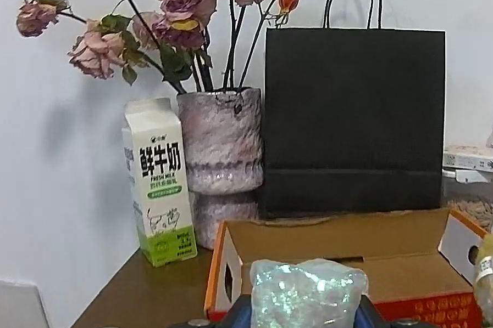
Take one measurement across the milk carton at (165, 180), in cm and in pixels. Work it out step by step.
True size: about 7.8 cm
Edge pixels: (130, 185), (186, 178)
Size in pixels = sqrt((186 - 130)^2 + (185 - 178)^2) = 56 px
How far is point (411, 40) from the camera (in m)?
0.509
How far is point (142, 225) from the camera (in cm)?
54.4
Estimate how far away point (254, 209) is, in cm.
60.9
